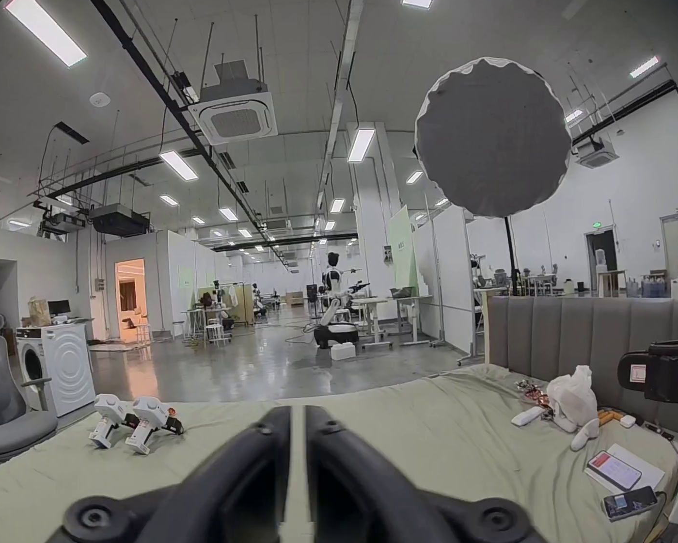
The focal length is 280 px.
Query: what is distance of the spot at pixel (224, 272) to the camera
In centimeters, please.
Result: 729.1
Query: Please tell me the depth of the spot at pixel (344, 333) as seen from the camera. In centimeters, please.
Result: 418.3
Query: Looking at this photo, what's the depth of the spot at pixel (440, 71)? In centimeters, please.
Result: 454.5
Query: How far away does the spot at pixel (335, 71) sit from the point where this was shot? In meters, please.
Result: 4.607
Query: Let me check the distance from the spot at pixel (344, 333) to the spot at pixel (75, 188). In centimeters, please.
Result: 633.9
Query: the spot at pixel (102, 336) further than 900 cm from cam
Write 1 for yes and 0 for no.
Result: 0
